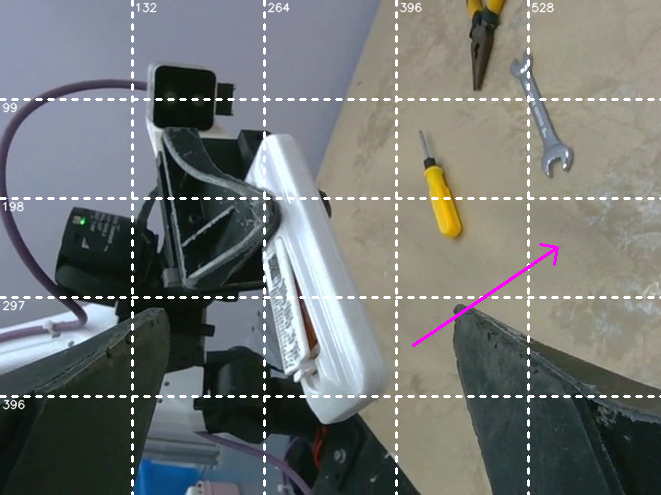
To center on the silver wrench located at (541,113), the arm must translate right.
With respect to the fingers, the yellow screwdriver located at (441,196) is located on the right.
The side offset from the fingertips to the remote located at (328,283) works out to 0.008 m to the right.
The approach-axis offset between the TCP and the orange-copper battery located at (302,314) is 0.031 m.
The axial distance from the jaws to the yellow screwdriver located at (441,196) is 0.260 m.
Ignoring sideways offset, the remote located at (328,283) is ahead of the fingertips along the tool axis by 0.036 m.
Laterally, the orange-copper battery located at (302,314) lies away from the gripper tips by 0.003 m to the left.
